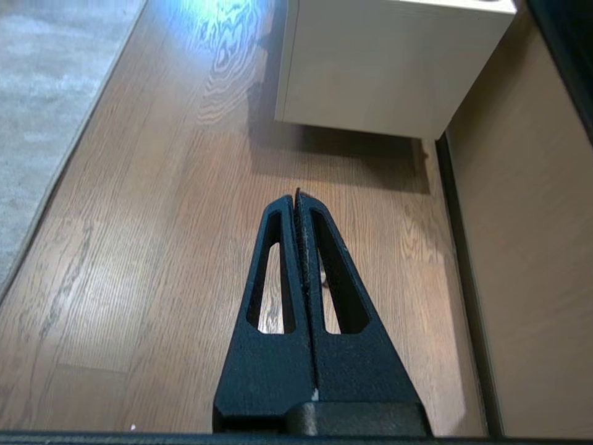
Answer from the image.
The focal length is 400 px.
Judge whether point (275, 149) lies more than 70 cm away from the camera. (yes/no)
yes
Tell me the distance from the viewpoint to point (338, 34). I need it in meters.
0.725 m or so.
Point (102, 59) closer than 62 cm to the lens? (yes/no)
no
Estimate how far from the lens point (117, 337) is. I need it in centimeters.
Close to 69.8 cm.
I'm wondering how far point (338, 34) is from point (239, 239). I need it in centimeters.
About 44.2 cm.
